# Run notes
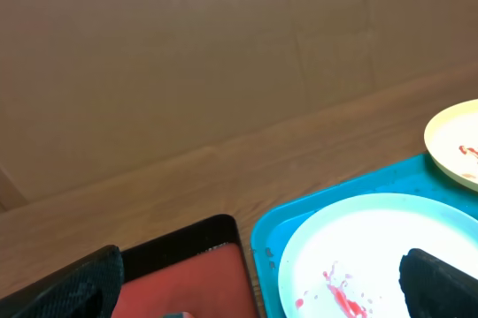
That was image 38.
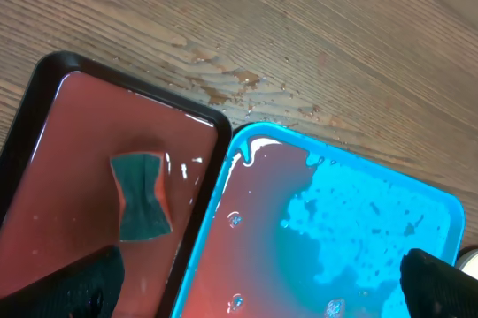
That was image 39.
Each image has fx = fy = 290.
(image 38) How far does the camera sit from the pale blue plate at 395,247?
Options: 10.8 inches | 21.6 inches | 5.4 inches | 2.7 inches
10.8 inches
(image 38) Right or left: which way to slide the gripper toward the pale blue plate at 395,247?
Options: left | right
right
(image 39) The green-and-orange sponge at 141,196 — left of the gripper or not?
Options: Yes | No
Yes
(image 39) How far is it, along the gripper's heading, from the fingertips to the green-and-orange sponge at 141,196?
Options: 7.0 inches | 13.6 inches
7.0 inches
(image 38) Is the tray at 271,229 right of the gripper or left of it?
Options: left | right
right
